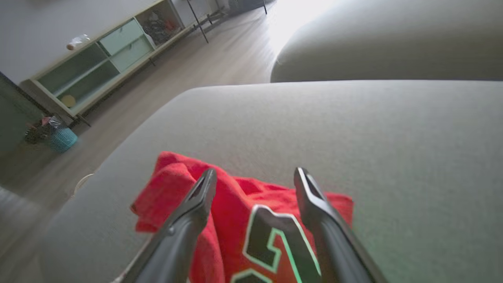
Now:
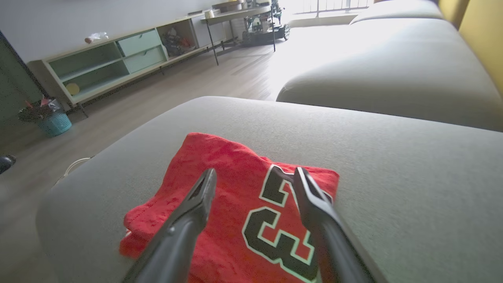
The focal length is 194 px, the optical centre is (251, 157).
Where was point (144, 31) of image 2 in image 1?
[123, 23]
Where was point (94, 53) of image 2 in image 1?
[79, 59]
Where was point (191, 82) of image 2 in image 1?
[183, 68]
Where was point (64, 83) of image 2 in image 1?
[58, 97]
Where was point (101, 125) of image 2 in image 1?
[104, 132]
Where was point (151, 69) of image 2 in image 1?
[141, 63]
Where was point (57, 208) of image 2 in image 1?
[51, 254]
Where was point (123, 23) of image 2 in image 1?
[101, 19]
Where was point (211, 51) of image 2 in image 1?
[198, 28]
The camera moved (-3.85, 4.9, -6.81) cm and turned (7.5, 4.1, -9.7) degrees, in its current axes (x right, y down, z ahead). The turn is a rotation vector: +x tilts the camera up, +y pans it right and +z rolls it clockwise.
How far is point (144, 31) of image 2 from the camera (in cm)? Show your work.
Match in image 1: (123, 23)
Lens distortion: small
Without the rotation = (123, 23) rotated by (-7.5, -4.1, 9.7) degrees = (136, 33)
Parallax in x = 136 - 144 = -8 px, too small to triangulate
Estimated depth ≈ 189.9 cm
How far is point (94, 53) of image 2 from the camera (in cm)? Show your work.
Match in image 1: (79, 59)
Lens distortion: too large to triangulate
Estimated depth ≈ 176.1 cm
